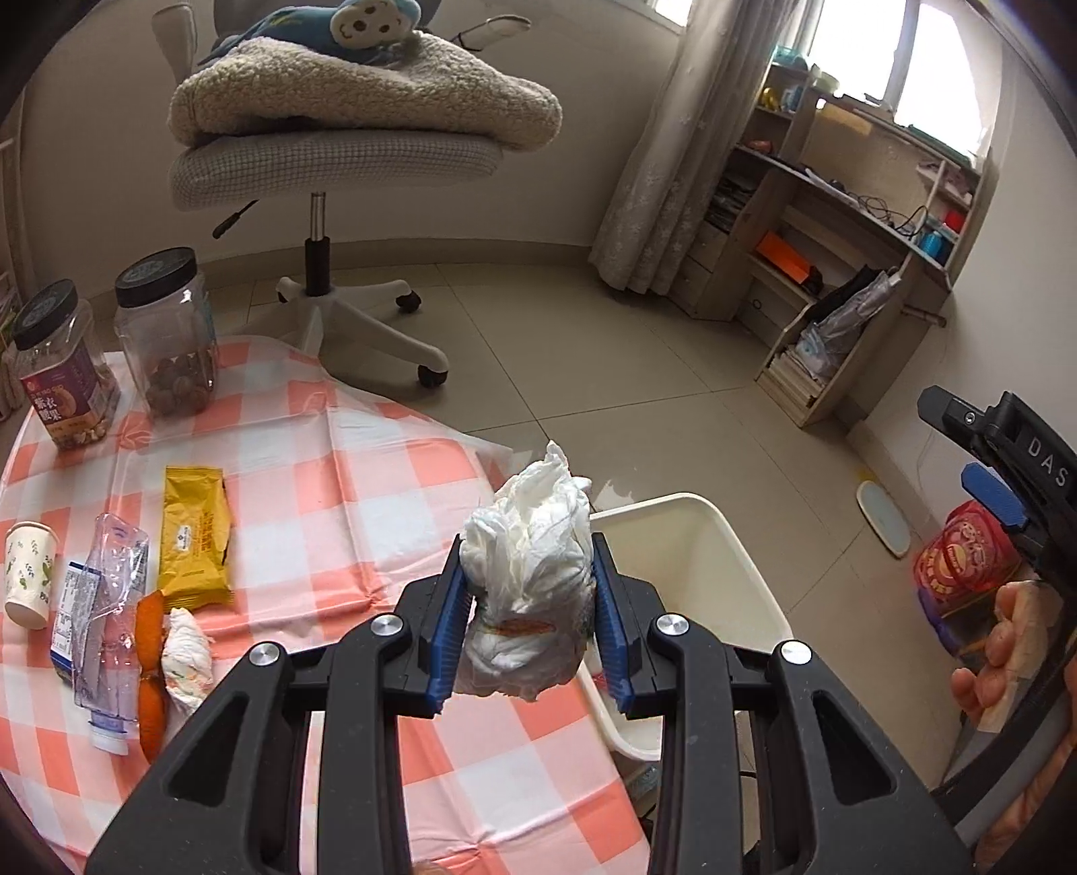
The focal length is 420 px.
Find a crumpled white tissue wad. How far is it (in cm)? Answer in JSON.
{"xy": [532, 573], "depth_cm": 9.1}
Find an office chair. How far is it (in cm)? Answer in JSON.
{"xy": [337, 154], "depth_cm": 34.0}
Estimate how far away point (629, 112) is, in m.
1.084
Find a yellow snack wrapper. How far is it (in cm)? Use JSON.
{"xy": [196, 539], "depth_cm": 25.1}
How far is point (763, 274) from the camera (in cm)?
133.1
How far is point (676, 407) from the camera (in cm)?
103.1
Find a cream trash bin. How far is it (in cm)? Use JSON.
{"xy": [714, 532], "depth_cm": 42.0}
